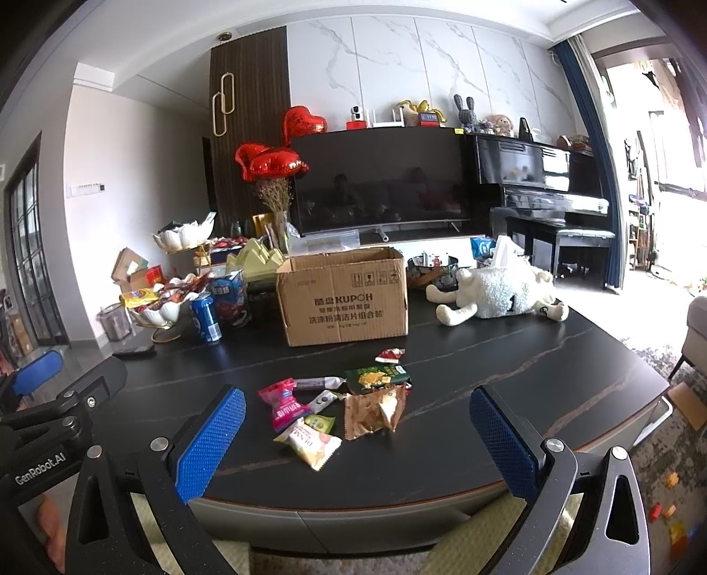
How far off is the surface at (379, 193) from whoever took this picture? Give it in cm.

178.2

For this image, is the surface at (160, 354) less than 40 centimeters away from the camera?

Nope.

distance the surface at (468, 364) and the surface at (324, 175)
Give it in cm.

168.0

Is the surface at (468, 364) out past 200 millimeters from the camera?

Yep.

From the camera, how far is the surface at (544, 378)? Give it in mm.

345

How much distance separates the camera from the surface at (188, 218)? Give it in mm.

2959

